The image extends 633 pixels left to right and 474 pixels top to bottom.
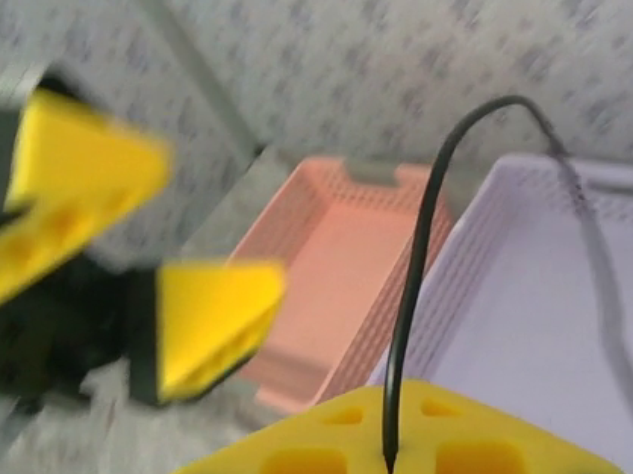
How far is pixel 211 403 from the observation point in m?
0.686

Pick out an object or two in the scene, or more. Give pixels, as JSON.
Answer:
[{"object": "black cable", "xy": [420, 264]}]

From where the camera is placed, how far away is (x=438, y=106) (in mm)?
695

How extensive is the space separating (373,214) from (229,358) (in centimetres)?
51.8

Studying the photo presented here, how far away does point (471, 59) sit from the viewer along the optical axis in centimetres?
60.6

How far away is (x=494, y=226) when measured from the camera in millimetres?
614

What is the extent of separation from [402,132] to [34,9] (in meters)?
0.489

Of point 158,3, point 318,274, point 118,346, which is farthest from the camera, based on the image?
point 158,3

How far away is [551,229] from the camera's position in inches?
24.42

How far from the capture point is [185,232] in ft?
3.249

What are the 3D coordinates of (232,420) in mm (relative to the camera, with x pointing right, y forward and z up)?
(-87, 659, -194)

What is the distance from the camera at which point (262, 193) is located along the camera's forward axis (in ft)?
2.978

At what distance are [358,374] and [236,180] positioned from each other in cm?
55.0

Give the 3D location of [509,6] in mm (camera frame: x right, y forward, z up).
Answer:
(182, 528, 218)

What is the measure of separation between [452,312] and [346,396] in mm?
515

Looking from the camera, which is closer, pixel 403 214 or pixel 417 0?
pixel 417 0

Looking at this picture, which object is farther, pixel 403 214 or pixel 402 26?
pixel 403 214

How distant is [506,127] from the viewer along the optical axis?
2.154ft
